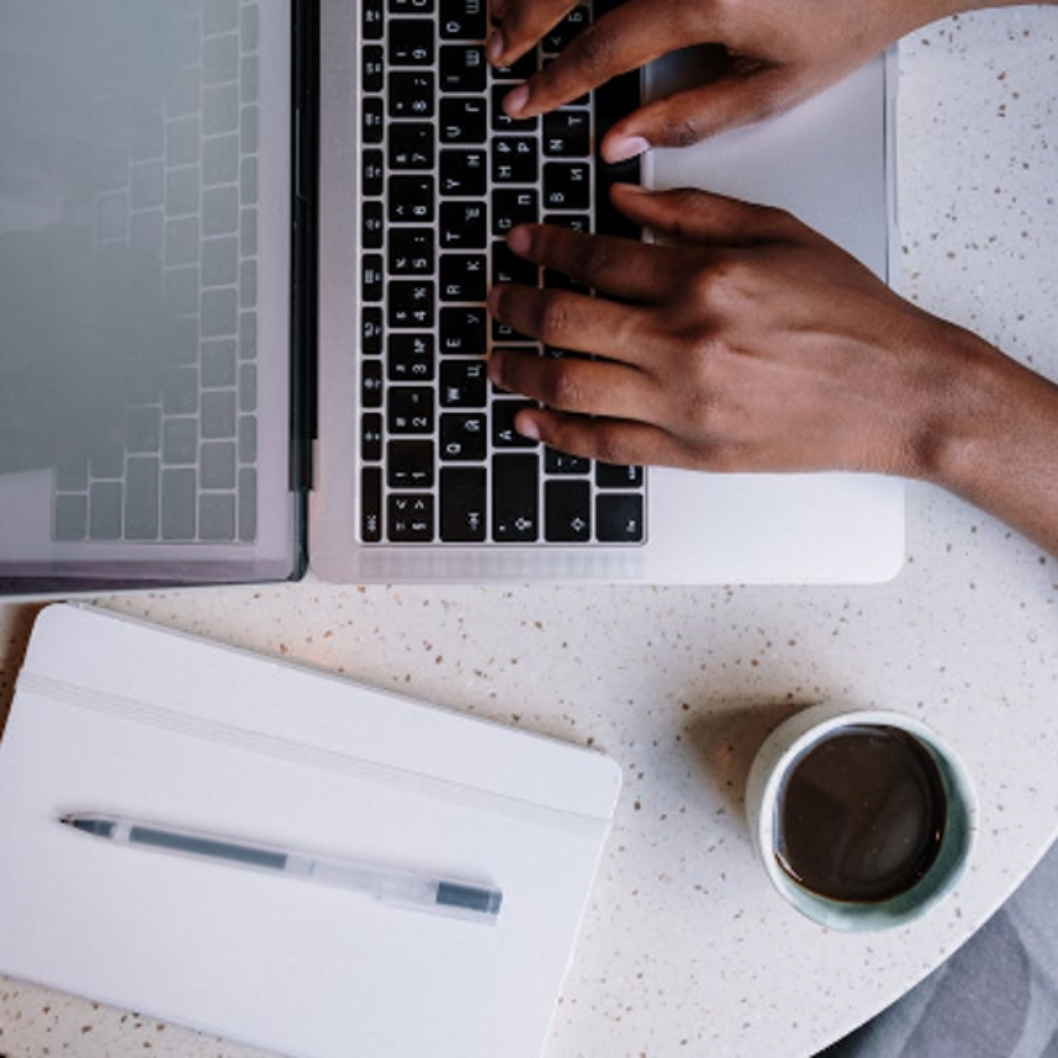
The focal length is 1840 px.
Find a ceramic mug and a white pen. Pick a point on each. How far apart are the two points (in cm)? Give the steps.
Ceramic mug: pixel (771, 817), depth ~ 61.2 cm
White pen: pixel (304, 868), depth ~ 64.2 cm
Difference in the image plane ~ 16.0 cm
Depth difference = 64.2 - 61.2 = 3.0 cm
Total distance = sqrt(difference in the image plane**2 + depth difference**2) = sqrt(16.0**2 + 3.0**2) = 16.3 cm
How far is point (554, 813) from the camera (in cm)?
64.2
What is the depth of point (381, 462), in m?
0.623
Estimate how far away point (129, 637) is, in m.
0.652
